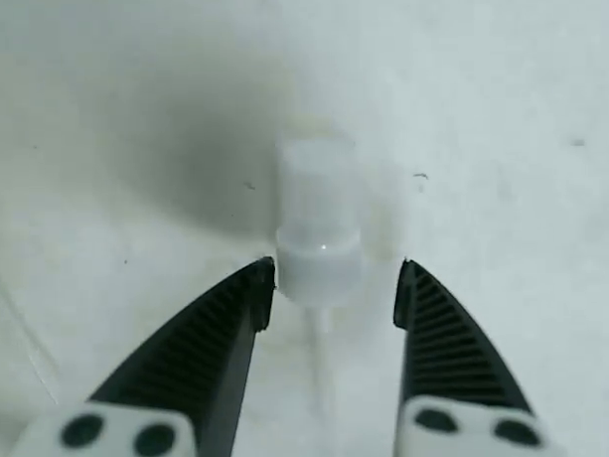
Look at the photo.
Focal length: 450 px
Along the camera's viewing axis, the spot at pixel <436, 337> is 10 centimeters out.
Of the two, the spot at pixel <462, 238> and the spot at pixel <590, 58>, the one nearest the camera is the spot at pixel <590, 58>.
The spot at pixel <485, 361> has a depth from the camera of 9 centimeters.
